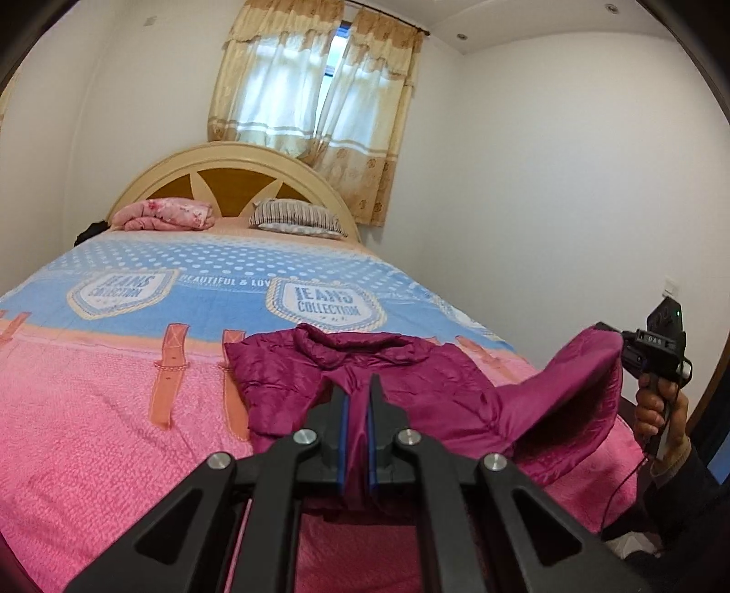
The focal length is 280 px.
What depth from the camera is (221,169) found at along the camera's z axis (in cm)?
155.8

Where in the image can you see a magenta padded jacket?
(402, 388)

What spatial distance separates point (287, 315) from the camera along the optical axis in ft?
2.150

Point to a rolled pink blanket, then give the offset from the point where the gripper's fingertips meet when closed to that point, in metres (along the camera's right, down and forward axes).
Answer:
[164, 215], offset (-0.975, -0.519, 0.988)

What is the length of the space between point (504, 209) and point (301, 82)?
167.3cm

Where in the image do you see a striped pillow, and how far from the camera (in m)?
[297, 219], 1.653 m

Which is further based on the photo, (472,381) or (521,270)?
(521,270)

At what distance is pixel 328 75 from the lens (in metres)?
1.520

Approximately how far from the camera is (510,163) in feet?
4.685

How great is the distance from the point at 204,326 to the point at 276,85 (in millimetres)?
1901

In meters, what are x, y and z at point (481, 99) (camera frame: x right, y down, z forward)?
(0.941, -1.590, 1.498)

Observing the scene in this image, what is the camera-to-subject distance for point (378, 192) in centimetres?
204.8

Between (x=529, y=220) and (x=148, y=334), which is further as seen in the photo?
(x=529, y=220)

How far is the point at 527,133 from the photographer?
1244mm

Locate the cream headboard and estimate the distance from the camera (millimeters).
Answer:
[228,174], 1592 millimeters

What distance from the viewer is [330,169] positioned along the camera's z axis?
1.886 metres

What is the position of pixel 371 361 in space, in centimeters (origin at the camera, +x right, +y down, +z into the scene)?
(2.8, 9.6, 51.3)

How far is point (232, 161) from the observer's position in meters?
1.562

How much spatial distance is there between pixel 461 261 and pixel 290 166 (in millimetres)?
1430

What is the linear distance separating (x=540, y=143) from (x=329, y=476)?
6.188 feet

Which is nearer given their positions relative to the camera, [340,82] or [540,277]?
[540,277]
